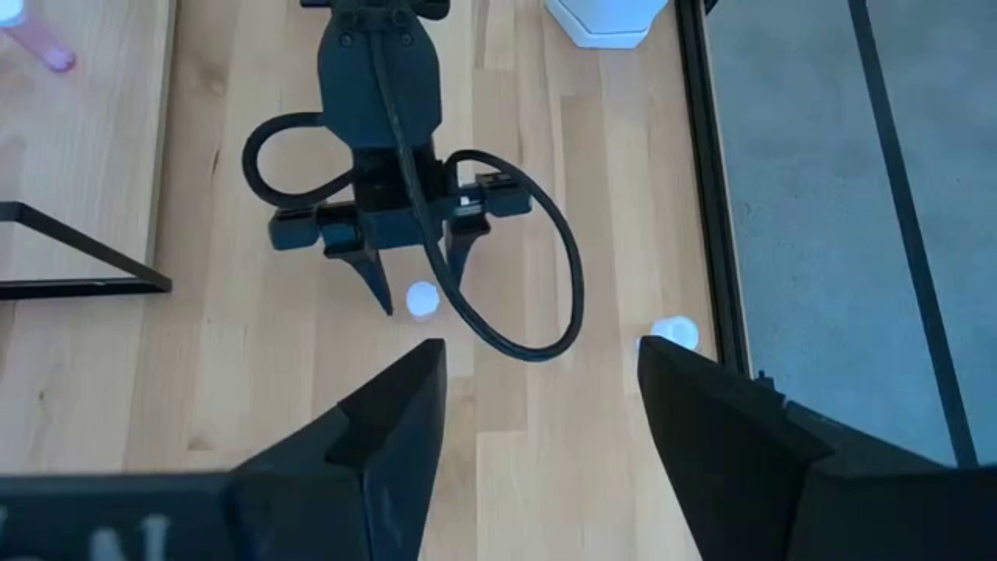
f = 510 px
1. Which half, bottom or top, does the black frame rail @ (147,281) occupy after the frame is given a three-quarter turn clockwise?
bottom
2. To slide the black frame rail @ (147,281) toward the round white cap @ (424,296), which way do I push it, right or left, from the camera's view?
right
